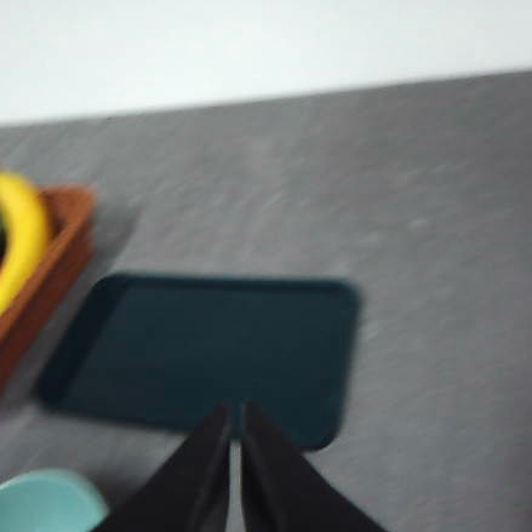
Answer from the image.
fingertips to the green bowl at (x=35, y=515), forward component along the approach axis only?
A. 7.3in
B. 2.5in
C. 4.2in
A
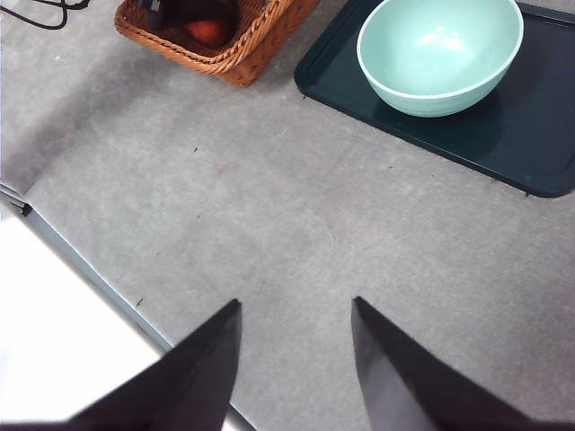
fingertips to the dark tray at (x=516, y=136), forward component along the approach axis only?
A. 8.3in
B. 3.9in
A
